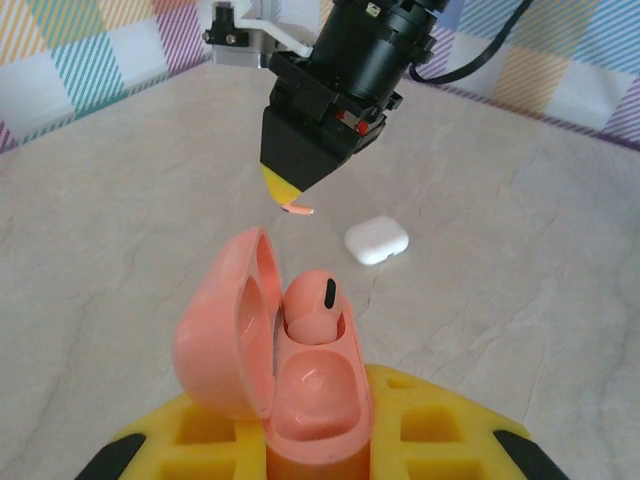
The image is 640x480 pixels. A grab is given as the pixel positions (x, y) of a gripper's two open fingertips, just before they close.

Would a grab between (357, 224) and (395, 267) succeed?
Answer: Yes

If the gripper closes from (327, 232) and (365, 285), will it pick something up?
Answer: No

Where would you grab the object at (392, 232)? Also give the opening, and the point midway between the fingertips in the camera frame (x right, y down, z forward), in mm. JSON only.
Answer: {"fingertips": [[353, 222], [397, 270]], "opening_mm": 73, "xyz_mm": [59, 4, 388]}

